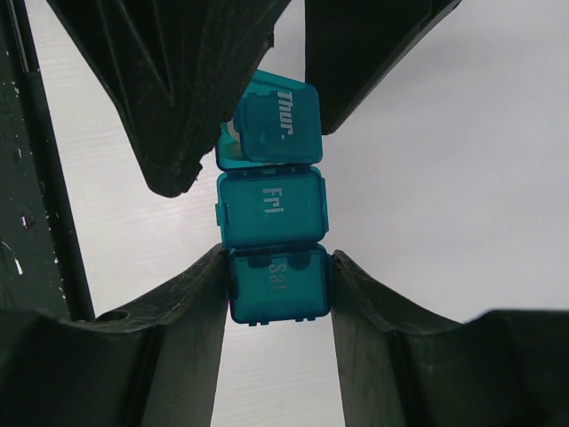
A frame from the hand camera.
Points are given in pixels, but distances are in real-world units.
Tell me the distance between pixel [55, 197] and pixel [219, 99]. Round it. 27 centimeters
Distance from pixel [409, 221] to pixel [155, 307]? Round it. 27 centimeters
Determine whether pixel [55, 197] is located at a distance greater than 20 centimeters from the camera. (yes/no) Yes
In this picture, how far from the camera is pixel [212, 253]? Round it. 13 centimeters
